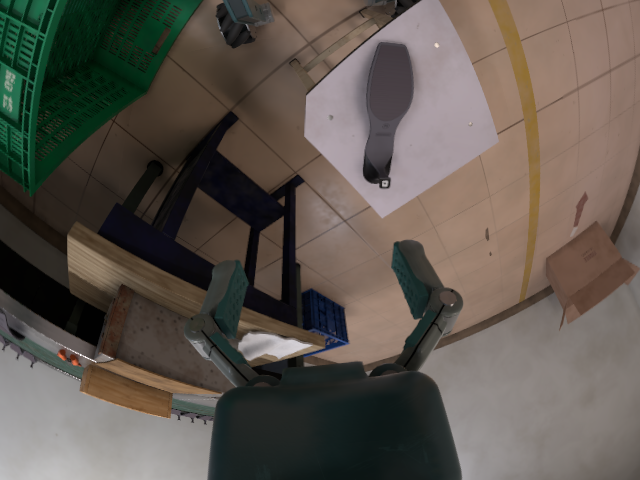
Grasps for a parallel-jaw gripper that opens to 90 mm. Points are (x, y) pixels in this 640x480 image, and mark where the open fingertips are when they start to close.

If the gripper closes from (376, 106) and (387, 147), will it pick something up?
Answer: No

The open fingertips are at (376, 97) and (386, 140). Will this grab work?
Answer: No

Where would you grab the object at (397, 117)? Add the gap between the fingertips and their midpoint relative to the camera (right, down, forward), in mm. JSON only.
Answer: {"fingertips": [[357, 118], [404, 121]], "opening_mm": 69, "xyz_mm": [85, -165, 323]}

